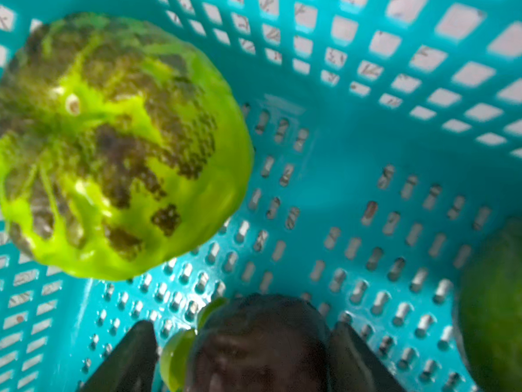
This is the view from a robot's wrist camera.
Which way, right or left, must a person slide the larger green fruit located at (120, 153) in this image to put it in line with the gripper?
Right.

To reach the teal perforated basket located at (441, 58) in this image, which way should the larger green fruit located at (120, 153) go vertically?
Up.

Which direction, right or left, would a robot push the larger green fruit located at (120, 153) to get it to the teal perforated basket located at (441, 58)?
Right.

